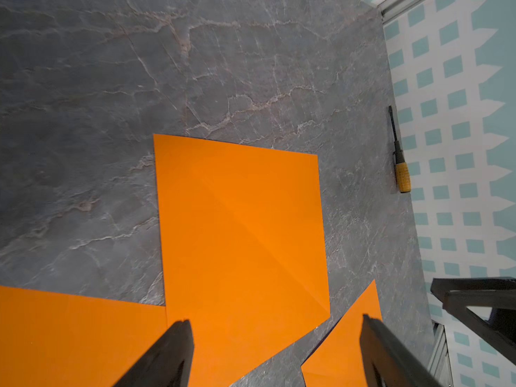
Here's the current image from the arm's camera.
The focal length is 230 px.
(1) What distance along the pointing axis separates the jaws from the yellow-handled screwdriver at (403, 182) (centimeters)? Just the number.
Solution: 36.0
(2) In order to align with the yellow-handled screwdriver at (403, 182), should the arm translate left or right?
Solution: right
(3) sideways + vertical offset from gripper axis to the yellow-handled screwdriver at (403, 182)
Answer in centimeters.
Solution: 25.3 to the right / 8.3 down
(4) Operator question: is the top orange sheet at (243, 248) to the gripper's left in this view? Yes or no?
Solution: Yes
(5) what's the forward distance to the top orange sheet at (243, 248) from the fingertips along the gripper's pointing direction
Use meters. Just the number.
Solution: 0.111
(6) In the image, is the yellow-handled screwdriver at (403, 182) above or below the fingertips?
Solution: Above
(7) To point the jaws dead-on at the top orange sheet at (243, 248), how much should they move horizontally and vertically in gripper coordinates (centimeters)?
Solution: 2.7 to the left / 4.2 down
